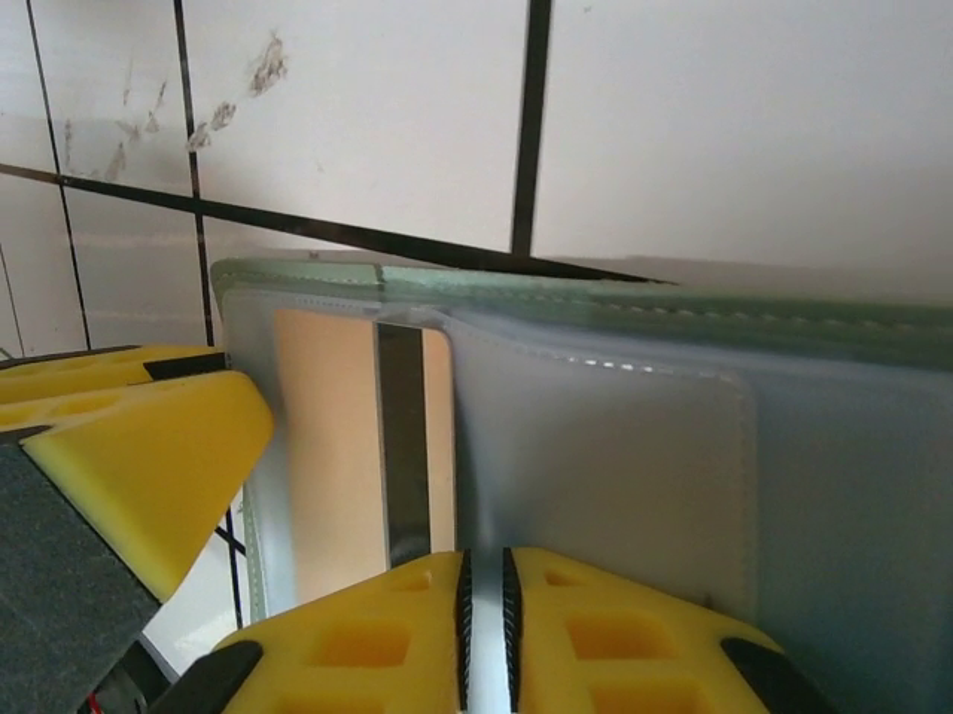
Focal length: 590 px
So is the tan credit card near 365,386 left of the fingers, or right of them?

left

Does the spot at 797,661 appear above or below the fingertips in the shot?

below

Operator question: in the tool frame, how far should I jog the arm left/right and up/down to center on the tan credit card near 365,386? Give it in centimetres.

left by 2.2, then up by 2.1

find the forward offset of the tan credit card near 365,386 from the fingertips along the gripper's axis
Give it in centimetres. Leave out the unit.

2.6

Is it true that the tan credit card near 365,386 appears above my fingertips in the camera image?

yes

